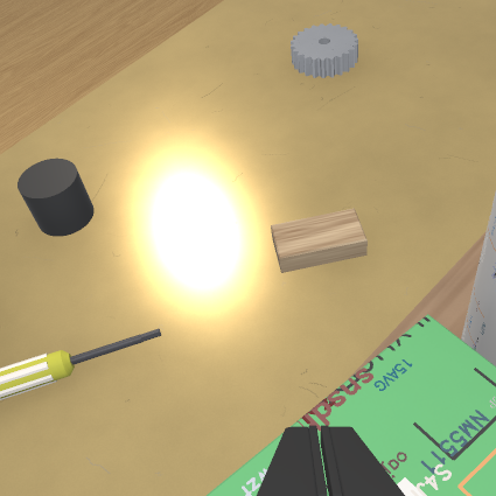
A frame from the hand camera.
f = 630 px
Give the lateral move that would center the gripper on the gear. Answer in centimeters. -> 2.7 cm to the right to line up with the gear.
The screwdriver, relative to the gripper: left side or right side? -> From what I can see, left.
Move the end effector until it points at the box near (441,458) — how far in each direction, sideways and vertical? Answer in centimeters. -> Move 3.7 cm to the right and 2.0 cm down to align with the box near (441,458).
